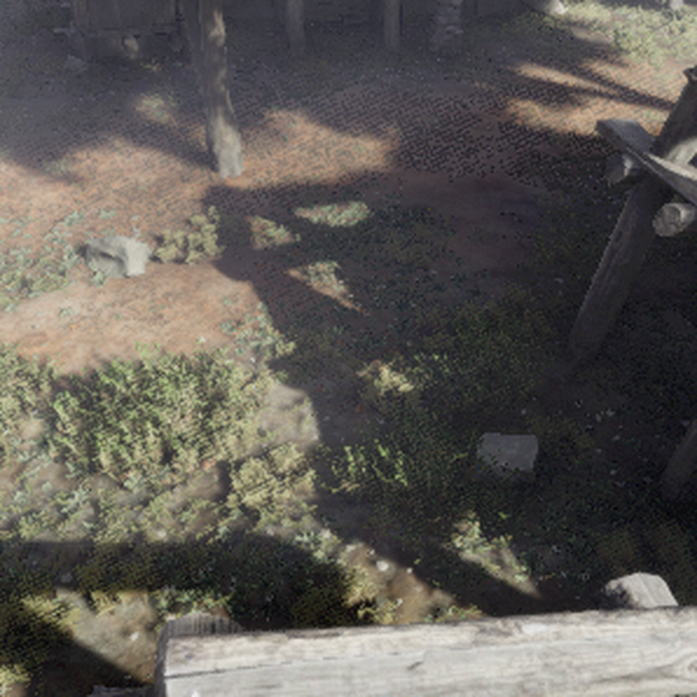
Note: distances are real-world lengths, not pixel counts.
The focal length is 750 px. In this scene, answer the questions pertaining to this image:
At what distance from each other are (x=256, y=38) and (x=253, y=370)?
38.0 ft

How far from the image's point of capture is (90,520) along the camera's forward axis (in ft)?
25.3

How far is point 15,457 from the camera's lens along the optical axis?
8.31 meters

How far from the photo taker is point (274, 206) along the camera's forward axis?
12472 millimetres

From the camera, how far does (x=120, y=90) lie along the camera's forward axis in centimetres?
1610

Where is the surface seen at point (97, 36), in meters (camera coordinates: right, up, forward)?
(-5.15, 6.50, 16.93)

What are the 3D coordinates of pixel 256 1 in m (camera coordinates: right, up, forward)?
(-2.11, 8.39, 19.19)

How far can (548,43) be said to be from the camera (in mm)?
18625

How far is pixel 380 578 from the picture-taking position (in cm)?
693

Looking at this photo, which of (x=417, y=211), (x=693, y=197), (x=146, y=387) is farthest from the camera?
(x=417, y=211)

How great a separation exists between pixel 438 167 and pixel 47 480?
338 inches

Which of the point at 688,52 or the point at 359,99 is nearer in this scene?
the point at 359,99

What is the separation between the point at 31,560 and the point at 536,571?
4.77m

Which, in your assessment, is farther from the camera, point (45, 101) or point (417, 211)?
point (45, 101)

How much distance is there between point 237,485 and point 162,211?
6011 millimetres

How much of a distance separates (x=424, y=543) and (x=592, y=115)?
11.5 metres

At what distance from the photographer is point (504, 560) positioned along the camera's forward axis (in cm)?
699

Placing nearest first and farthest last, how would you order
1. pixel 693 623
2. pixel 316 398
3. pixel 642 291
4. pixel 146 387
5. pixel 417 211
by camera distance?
pixel 693 623
pixel 146 387
pixel 316 398
pixel 642 291
pixel 417 211

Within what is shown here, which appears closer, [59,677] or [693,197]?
[59,677]

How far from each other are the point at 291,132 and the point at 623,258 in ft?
27.3

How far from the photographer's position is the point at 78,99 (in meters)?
15.5

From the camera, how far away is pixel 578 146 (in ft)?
46.9

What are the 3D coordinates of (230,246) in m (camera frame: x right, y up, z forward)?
(-1.68, 1.48, 11.55)
